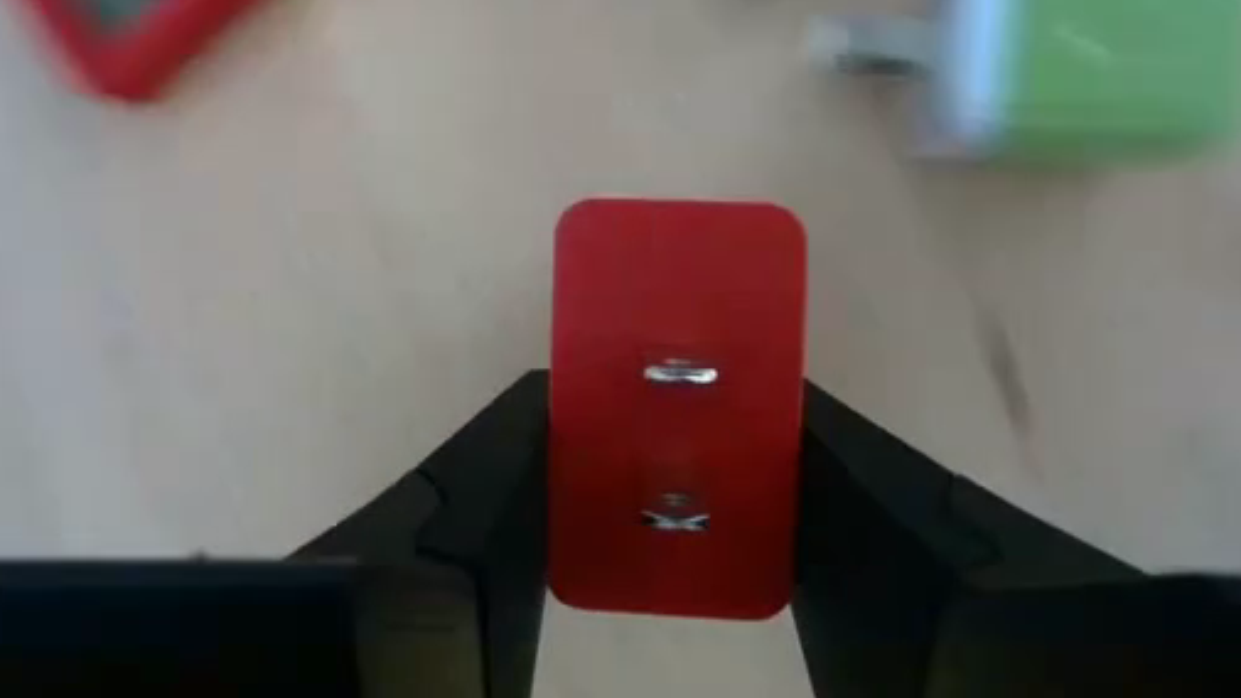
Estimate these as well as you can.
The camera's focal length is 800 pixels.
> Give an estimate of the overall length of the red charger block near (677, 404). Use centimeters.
4.4 cm
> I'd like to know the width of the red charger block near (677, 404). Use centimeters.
2.7 cm
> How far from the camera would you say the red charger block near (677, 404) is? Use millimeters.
84 mm
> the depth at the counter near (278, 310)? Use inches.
6.4 in
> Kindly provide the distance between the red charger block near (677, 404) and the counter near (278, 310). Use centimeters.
10.7 cm
